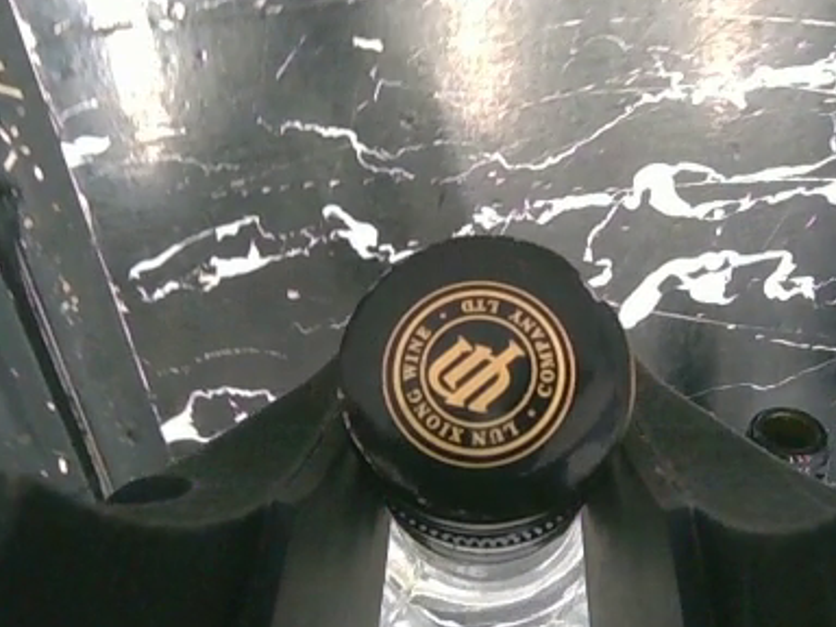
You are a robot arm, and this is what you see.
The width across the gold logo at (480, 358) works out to 2.1 centimetres.
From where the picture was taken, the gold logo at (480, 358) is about 9.3 centimetres away.
